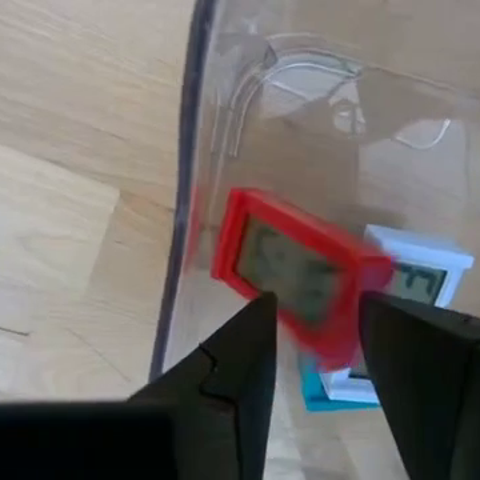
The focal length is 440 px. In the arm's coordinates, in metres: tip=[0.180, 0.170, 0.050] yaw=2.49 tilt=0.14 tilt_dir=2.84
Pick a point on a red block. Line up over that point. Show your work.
Red block: at (298, 267)
Where the gripper would land: (306, 274)
Offset right in the image ≈ -0.001 m
Offset up in the image ≈ 0.000 m
Image right, in the arm's axes = (cos(yaw), sin(yaw)) = (cos(2.49), sin(2.49)) = (-0.795, 0.606)
Image up, in the arm's axes = (-sin(yaw), cos(yaw)) = (-0.606, -0.795)
Move = offset right × image right + offset up × image up = -0.001 × (-0.795, 0.606) + 0.000 × (-0.606, -0.795) = (0.001, -0.001) m
Goal = tip + move = (0.180, 0.170) + (0.001, -0.001) = (0.181, 0.169) m
Length of the move = √(0.001² + (-0.001)²) = 0.001 m
Lined up before moving (within 0.02 m)? 0.001 < 0.02, so yes
